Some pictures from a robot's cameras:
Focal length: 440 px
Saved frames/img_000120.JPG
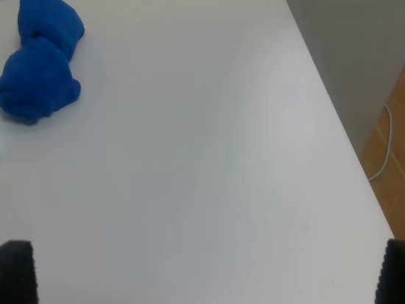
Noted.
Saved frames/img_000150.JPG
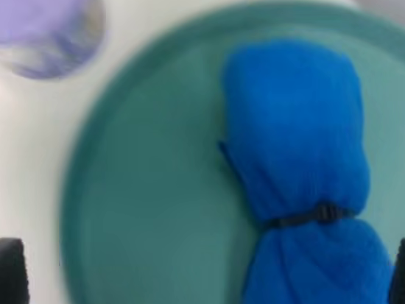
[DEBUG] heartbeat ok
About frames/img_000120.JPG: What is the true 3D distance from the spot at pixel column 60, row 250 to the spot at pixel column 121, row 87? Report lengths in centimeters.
Between the spot at pixel column 60, row 250 and the spot at pixel column 121, row 87, the distance is 20.5 cm.

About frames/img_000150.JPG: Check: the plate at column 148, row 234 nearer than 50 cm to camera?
yep

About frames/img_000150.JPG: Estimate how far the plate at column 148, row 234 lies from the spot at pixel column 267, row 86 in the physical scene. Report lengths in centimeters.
The actual distance between the spot at pixel column 267, row 86 and the plate at column 148, row 234 is close to 9.3 cm.

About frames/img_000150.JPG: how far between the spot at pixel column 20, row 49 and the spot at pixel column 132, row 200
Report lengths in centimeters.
The distance of the spot at pixel column 20, row 49 from the spot at pixel column 132, row 200 is about 8.8 cm.

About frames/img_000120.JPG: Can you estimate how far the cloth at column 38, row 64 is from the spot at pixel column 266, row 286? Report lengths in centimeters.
Going straight from the spot at pixel column 266, row 286 to the cloth at column 38, row 64 covers 31.5 cm.

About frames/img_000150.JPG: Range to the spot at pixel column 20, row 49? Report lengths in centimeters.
The camera's distance to the spot at pixel column 20, row 49 comes out to 19.5 cm.

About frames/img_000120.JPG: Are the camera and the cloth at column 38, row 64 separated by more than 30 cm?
yep

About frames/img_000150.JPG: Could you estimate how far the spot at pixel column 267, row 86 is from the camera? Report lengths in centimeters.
The distance from the camera to the spot at pixel column 267, row 86 is 20.1 cm.

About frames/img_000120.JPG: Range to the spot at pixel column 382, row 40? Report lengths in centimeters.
The photo places the spot at pixel column 382, row 40 at a depth of 93.4 cm.

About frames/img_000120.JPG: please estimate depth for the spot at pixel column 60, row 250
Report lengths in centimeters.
The distance from the camera to the spot at pixel column 60, row 250 is 39.0 cm.

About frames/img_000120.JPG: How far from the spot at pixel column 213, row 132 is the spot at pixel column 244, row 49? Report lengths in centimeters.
distance from the spot at pixel column 244, row 49 to the spot at pixel column 213, row 132 is roughly 14.1 cm

